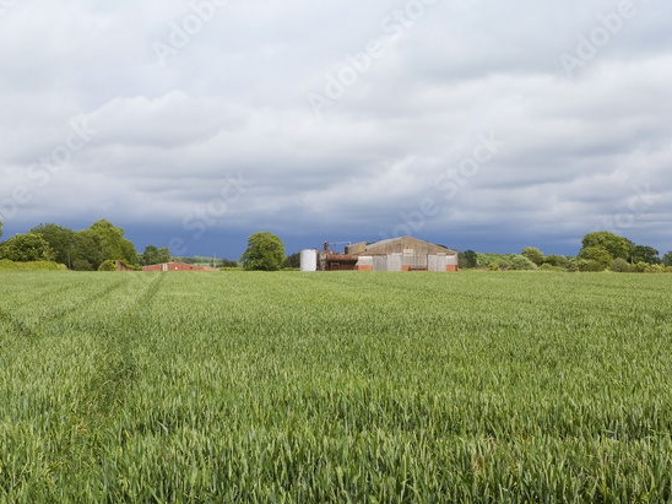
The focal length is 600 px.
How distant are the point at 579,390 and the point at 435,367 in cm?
186

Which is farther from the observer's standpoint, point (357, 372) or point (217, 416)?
point (357, 372)

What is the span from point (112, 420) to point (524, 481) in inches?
150

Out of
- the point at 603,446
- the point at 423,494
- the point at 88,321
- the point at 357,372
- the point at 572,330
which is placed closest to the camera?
the point at 423,494

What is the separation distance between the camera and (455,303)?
2143 cm

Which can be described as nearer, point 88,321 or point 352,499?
point 352,499

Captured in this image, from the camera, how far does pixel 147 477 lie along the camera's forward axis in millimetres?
3835

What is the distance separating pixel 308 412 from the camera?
18.4ft

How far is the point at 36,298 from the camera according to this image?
23327 millimetres

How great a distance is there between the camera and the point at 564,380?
7079mm

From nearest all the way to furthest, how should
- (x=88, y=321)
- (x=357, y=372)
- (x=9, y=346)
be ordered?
(x=357, y=372)
(x=9, y=346)
(x=88, y=321)

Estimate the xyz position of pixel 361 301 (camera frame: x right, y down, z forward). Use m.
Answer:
(0.89, 1.86, 22.93)

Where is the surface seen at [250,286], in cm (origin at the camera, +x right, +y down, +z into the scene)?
(-541, 217, 3760)

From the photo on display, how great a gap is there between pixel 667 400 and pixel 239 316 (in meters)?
11.0

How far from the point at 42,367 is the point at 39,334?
503cm

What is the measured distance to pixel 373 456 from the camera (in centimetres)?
426

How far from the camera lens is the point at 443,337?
36.9 ft

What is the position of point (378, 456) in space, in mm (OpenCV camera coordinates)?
(276, 1394, 4168)

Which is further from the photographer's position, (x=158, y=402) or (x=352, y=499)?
(x=158, y=402)

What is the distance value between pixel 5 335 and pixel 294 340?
19.5 feet

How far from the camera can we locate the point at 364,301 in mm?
22985

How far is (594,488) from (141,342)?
28.6 ft

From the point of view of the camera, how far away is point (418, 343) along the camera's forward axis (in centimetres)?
1041
